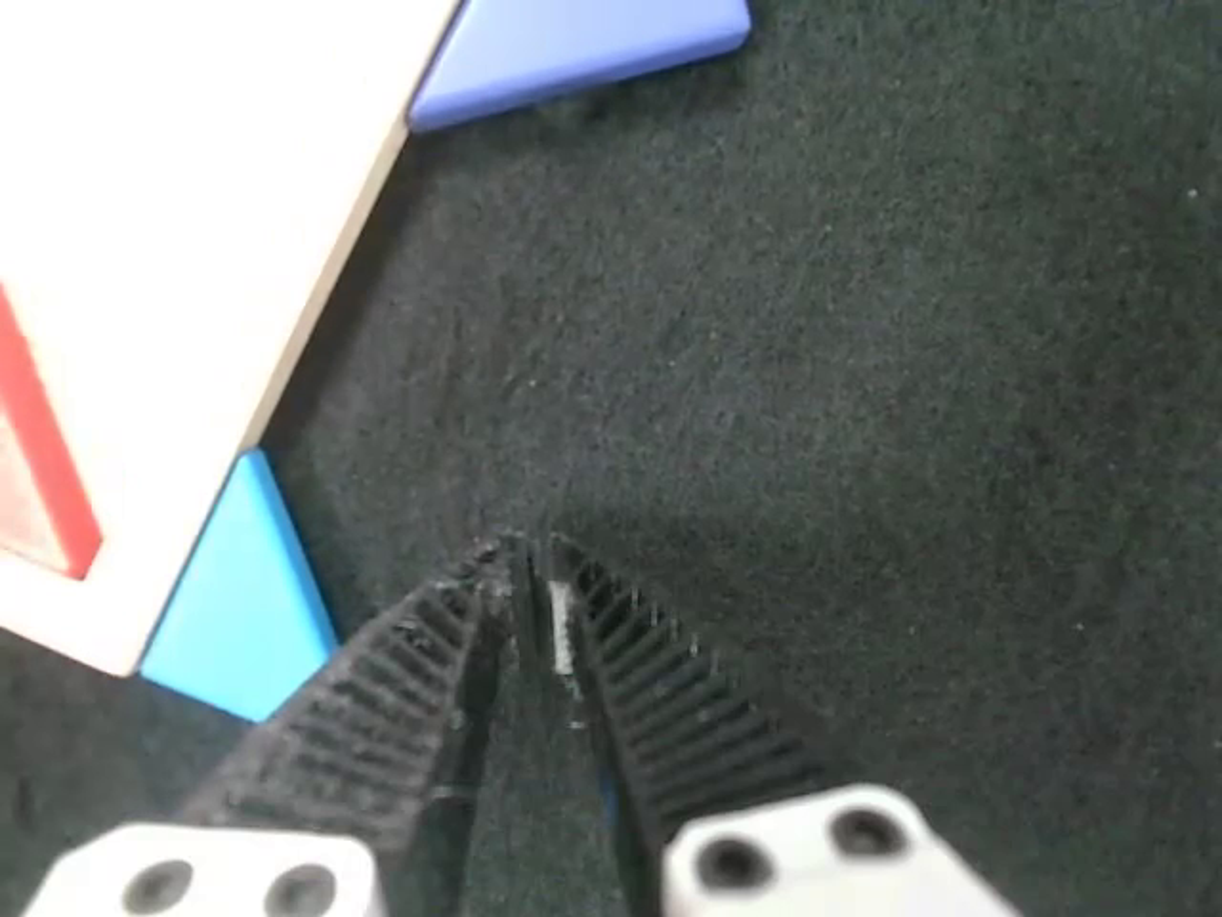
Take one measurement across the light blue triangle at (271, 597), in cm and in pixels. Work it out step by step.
Actual span ≈ 2.2 cm
Opposite edges: (189, 558), (332, 627)
Apparent span = √((332 − 189)² + (627 − 558)²) = 159 px
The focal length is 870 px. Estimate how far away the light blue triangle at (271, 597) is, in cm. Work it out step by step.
Distance = focal length × actual span / apparent span = 870 × 2.2 / 159 = 12.0 cm
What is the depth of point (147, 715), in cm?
13.0
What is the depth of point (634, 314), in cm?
13.1
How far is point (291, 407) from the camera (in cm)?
12.8
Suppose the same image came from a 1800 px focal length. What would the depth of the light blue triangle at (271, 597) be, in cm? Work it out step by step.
Distance = focal length × actual span / apparent span = 1800 × 2.2 / 159 = 24.9 cm
